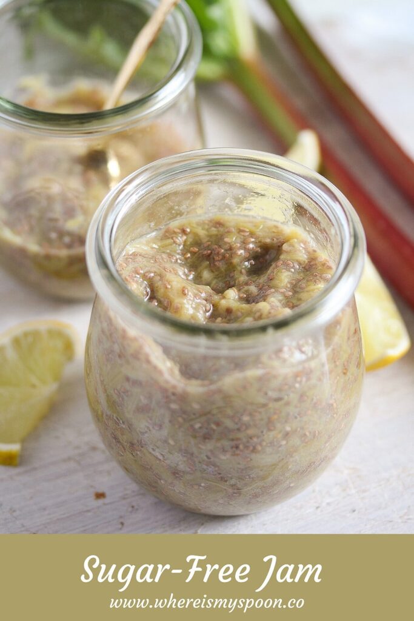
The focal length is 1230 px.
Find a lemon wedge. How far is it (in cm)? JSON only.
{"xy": [369, 287], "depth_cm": 37.6}
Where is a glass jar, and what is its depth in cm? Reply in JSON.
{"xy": [216, 370], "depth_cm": 28.5}
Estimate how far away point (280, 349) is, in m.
0.29
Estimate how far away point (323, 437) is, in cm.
30.4
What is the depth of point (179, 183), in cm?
32.9
